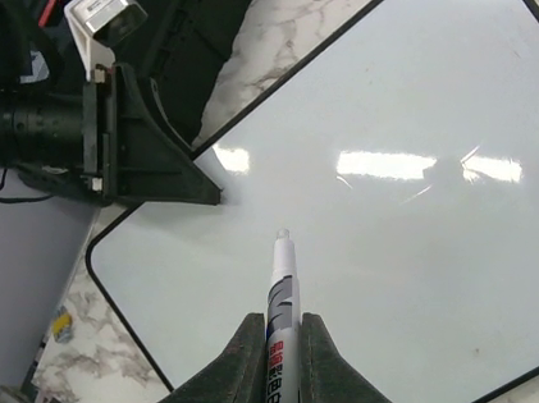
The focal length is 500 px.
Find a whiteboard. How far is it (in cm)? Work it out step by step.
Location: (482, 224)
Endpoints: (275, 87), (495, 393)
Size in the image = √((495 - 275)² + (393 - 87)²) = 377 px
Actual size ≈ 29.7 cm
Distance from the camera = focal length · actual size / size in the image = 500 · 29.7 / 377 = 39.4 cm
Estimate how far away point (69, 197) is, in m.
0.649
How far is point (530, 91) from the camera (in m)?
0.350
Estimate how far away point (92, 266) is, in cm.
47.1
